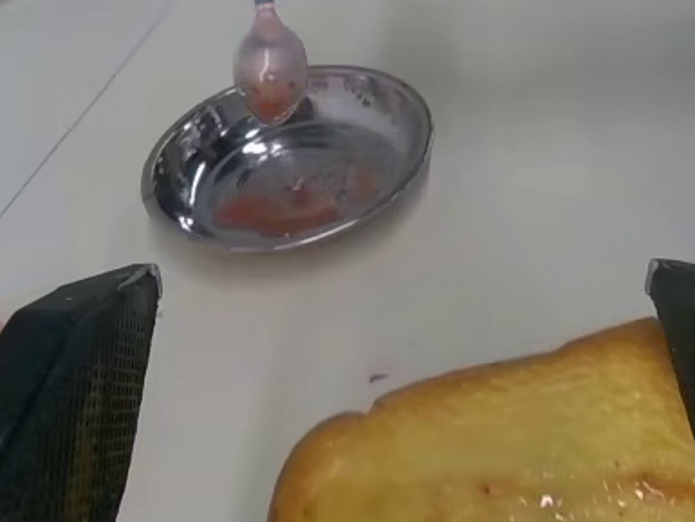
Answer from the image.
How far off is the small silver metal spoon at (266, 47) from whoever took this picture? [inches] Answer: From the lens, the small silver metal spoon at (266, 47) is about 10 in away.
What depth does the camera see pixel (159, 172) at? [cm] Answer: Measured from the camera, pixel (159, 172) is 35 cm away.
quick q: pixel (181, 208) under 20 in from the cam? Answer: yes
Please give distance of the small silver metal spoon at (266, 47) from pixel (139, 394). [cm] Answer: The distance from the small silver metal spoon at (266, 47) to pixel (139, 394) is 20 cm.
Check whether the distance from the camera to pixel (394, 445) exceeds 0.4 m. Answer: no
